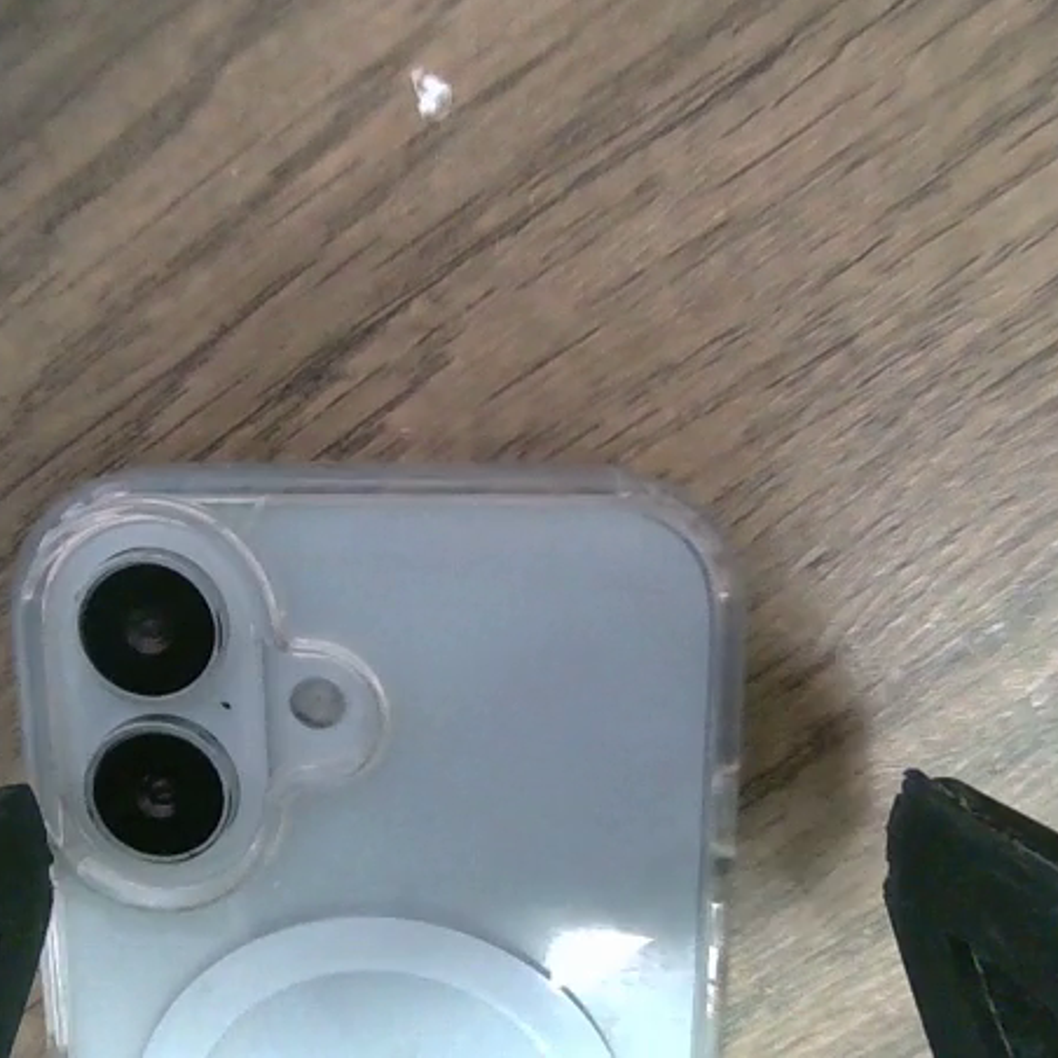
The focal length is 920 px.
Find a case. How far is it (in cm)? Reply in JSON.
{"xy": [476, 860], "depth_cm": 9.9}
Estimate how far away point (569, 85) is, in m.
0.093
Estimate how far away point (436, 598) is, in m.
0.099
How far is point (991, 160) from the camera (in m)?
0.092
